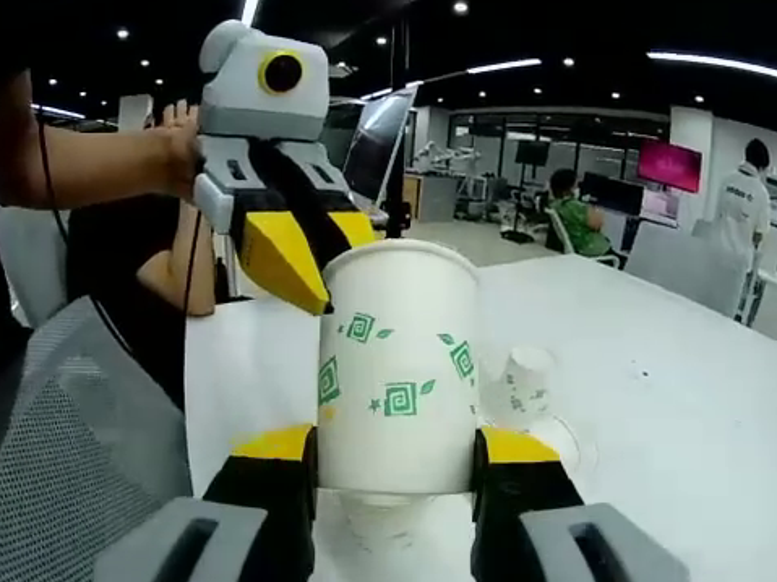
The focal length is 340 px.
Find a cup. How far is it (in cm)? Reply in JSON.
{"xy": [396, 338], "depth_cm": 10.3}
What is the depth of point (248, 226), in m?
0.13
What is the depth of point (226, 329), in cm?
48.5
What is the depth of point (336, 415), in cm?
9.4
